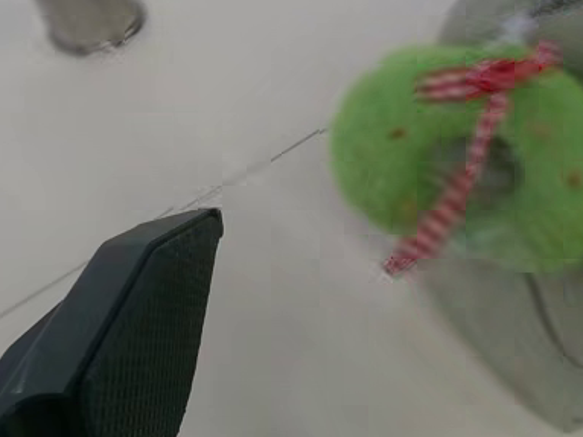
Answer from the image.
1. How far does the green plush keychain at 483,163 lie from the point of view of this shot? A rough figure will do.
~139 millimetres
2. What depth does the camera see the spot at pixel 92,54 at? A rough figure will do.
~369 millimetres
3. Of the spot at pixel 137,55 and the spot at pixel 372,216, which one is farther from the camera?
the spot at pixel 137,55
